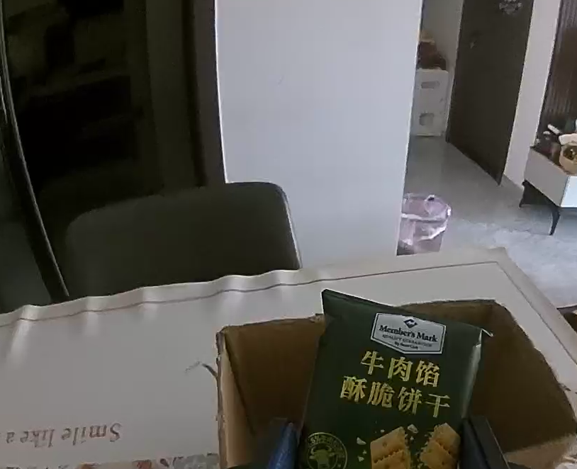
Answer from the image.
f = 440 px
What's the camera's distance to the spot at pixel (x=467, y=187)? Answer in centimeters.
265.1 centimeters.
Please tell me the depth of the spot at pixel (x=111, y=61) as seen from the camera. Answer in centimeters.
134.4 centimeters.
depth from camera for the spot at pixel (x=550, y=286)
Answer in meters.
1.708 meters.
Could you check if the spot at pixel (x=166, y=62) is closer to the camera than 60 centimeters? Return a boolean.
False
